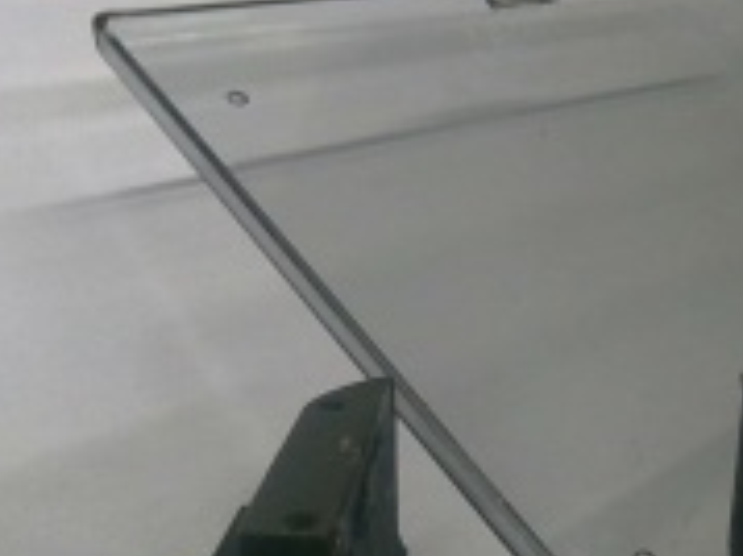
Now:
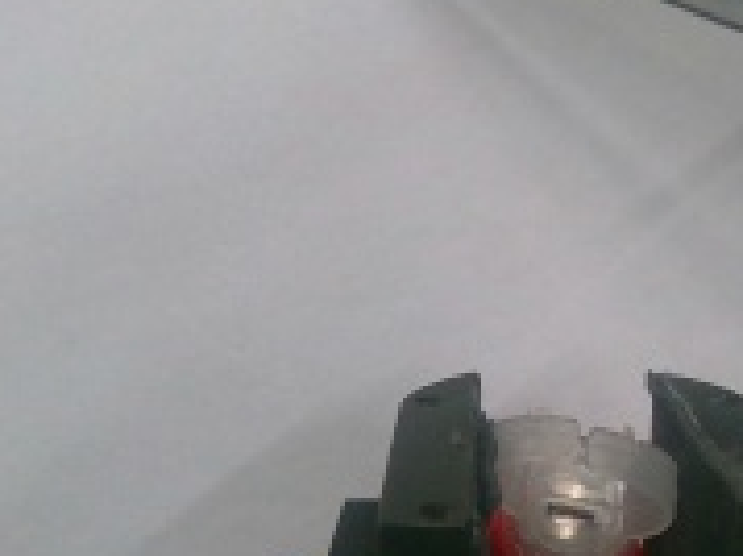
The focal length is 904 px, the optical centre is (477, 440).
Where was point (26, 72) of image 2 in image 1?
out of view
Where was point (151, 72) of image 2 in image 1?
out of view
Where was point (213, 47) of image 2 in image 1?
out of view
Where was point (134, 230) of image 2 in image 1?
out of view
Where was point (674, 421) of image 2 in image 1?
on the gripper
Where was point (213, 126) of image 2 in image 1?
out of view
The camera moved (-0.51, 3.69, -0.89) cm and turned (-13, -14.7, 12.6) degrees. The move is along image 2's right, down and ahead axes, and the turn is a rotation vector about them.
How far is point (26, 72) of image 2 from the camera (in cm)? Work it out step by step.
Match in image 1: out of view, so can't triangulate
Depth ~ 13.9 cm
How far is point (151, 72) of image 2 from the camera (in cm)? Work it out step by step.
Match in image 1: out of view, so can't triangulate
Depth ~ 14.1 cm
